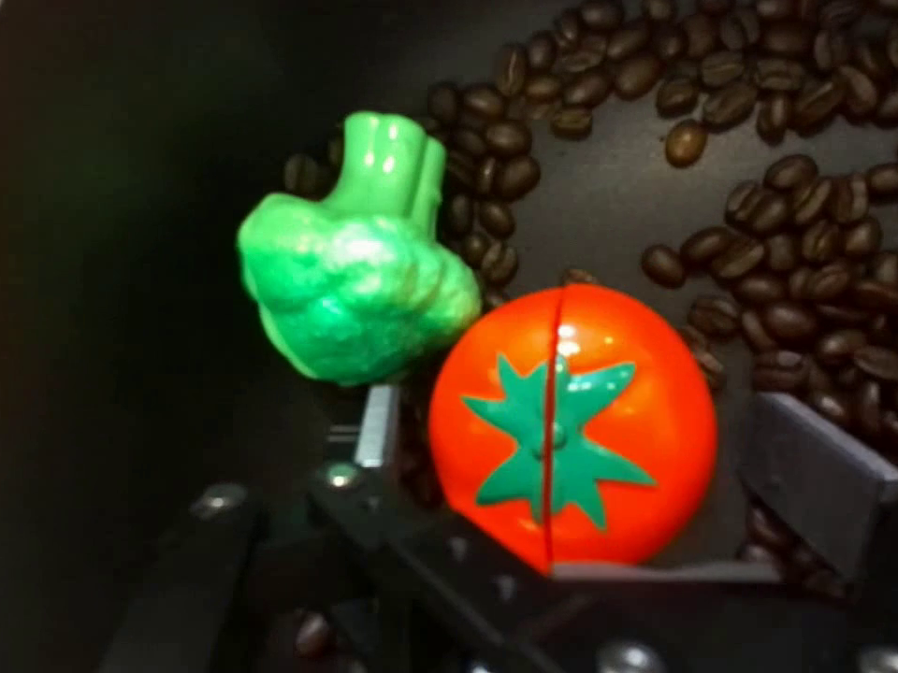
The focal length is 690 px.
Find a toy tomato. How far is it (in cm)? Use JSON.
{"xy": [573, 423], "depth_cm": 14.2}
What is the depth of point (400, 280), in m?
0.150
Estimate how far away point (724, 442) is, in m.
0.165
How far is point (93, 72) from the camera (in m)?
0.116
